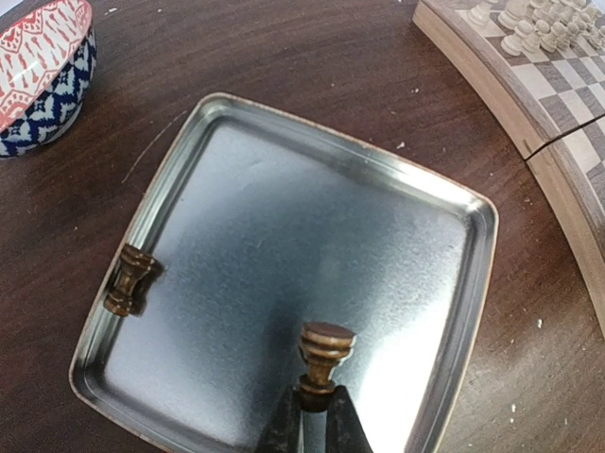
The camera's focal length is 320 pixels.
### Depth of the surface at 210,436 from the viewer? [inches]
4.7 in

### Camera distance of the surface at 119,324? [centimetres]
13.1 cm

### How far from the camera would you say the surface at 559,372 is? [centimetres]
13.8 cm

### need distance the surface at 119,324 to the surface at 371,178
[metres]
0.146 m

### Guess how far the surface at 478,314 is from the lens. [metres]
0.132 m

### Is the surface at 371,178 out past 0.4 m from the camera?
No

